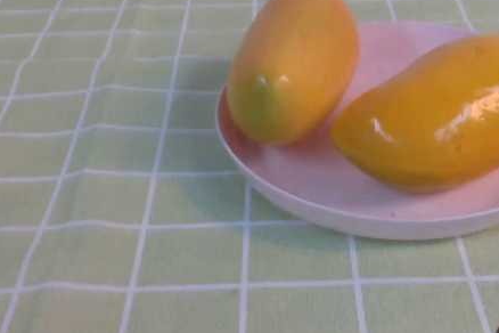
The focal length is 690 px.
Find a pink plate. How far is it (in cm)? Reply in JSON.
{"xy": [307, 179], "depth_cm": 34.2}
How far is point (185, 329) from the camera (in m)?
0.275
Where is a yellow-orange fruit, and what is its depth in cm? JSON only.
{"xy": [294, 63], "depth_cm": 31.9}
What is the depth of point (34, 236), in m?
0.321
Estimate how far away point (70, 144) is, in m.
0.376
